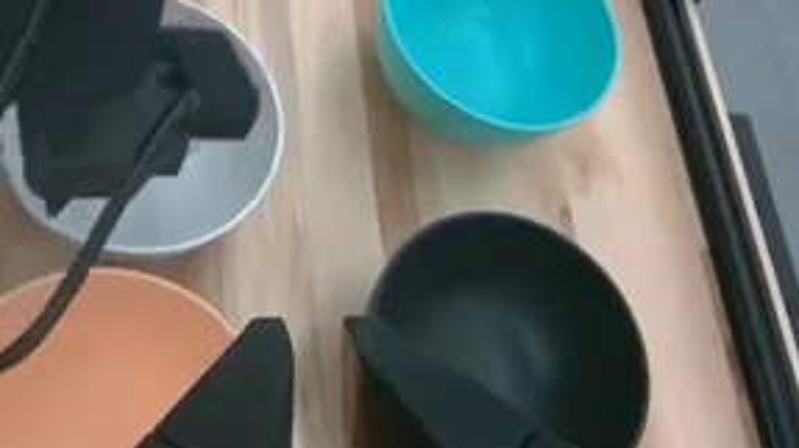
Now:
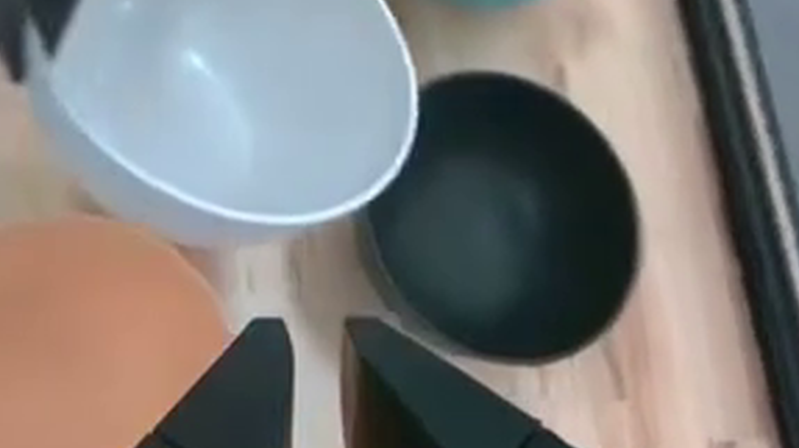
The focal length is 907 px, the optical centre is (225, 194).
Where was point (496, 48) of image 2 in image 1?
[503, 189]
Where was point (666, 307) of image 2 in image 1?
[676, 445]
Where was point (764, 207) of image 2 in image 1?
[771, 347]
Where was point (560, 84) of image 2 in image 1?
[564, 223]
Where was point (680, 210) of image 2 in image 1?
[688, 348]
